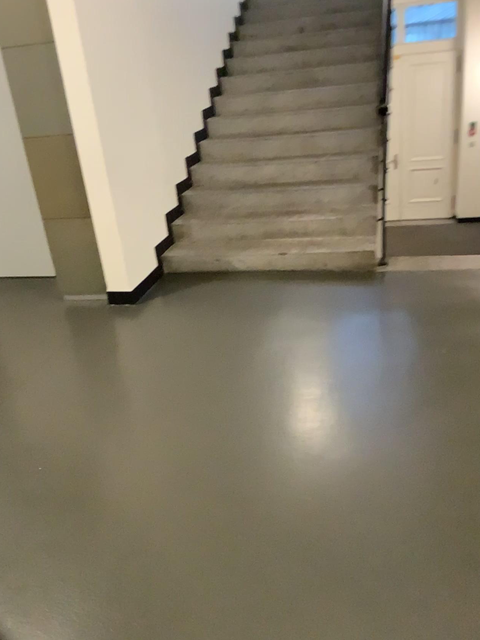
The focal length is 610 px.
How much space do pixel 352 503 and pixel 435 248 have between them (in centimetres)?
275

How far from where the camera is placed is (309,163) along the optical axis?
4.82m

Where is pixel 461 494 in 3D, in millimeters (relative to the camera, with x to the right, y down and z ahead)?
(748, 590, 2046)

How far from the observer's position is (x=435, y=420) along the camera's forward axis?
8.04 feet

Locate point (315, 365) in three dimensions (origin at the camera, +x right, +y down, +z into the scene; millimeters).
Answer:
(366, 223, 2939)

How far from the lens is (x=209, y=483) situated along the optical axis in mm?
2245

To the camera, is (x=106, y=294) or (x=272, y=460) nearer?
(x=272, y=460)

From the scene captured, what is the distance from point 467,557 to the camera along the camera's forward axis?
181cm

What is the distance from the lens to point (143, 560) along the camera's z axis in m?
1.93

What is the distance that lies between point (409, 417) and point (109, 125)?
2.44 m

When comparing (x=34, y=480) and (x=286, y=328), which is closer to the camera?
(x=34, y=480)

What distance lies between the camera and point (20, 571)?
76.3 inches

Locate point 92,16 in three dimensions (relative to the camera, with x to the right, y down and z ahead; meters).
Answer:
(-0.82, -1.68, 3.34)

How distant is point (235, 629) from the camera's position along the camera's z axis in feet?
5.50

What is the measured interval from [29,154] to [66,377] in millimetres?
1596

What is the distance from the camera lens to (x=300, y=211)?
4.50 m

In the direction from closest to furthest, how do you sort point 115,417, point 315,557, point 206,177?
point 315,557
point 115,417
point 206,177

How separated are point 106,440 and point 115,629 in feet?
3.06

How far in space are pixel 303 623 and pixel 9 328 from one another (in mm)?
2750

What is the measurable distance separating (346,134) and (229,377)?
111 inches

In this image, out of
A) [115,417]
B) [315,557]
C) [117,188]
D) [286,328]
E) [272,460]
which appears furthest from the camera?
[117,188]

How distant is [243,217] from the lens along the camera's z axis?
457 centimetres
